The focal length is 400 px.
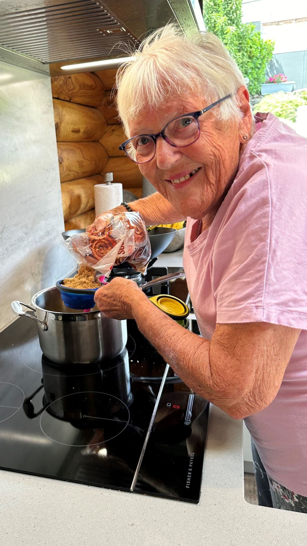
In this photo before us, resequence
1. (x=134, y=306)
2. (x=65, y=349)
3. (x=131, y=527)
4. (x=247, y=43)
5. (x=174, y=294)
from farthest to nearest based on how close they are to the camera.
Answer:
(x=247, y=43) > (x=174, y=294) > (x=65, y=349) > (x=134, y=306) > (x=131, y=527)

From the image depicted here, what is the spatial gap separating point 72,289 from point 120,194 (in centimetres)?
104

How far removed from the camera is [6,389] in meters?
1.04

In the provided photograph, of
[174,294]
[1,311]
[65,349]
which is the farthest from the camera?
[174,294]

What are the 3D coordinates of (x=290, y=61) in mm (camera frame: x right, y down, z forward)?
(823, -1273, 2398)

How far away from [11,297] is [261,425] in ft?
3.07

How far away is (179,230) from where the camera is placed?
6.95 ft

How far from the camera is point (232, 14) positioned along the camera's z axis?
7.61 ft

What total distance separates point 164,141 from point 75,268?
4.13 feet

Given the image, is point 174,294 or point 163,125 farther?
point 174,294

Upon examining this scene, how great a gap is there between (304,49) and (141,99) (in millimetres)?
2216

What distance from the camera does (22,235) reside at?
1.39 m

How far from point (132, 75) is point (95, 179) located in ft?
6.14

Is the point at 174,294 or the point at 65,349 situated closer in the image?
the point at 65,349

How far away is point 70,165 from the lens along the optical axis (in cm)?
210

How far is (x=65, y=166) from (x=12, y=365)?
121 cm

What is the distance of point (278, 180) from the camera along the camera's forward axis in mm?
583

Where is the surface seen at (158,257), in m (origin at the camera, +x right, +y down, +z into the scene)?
(0.02, -0.08, 2.12)

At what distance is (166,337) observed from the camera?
2.40 ft

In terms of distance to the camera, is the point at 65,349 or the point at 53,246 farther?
the point at 53,246

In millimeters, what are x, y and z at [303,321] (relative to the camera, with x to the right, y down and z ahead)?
(210, 67, 558)

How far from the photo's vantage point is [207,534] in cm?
62

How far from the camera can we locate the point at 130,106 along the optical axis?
2.32 ft
